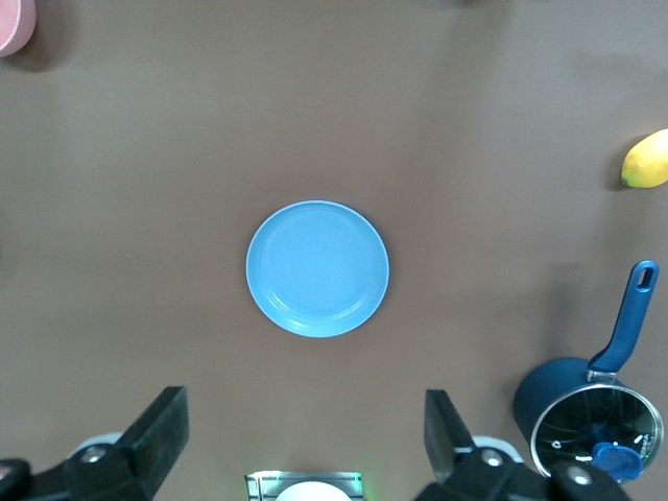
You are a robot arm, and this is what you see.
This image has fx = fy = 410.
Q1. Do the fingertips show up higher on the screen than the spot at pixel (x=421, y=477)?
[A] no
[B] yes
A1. B

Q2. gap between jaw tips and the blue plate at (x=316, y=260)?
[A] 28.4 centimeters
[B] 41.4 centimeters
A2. B

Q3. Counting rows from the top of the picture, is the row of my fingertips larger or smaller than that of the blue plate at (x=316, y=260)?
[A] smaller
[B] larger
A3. B

